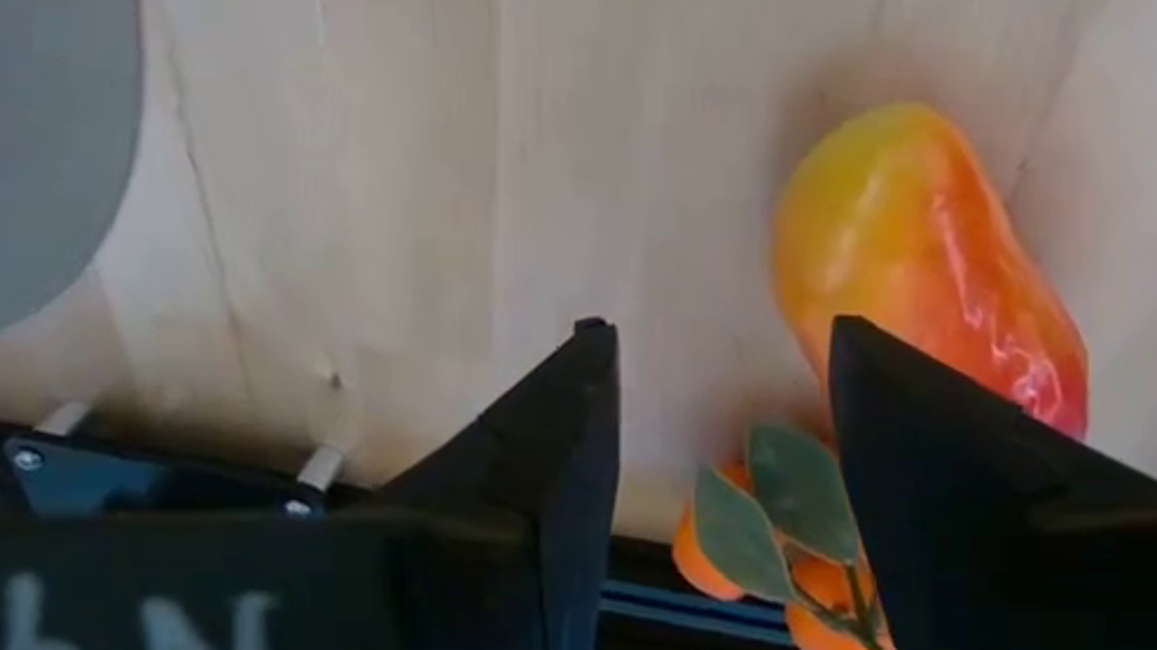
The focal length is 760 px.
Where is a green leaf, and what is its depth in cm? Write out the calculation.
Position in the image: (735, 529)
Opposite edges: (702, 469), (766, 597)
Apparent size = √((766 − 702)² + (597 − 469)²) = 143 px
Actual size ≈ 4.1 cm
Depth = focal length × actual size / apparent size = 760 × 4.1 / 143 = 21.8 cm
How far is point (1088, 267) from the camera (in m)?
0.213
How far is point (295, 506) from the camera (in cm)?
28.0
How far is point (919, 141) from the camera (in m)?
0.165
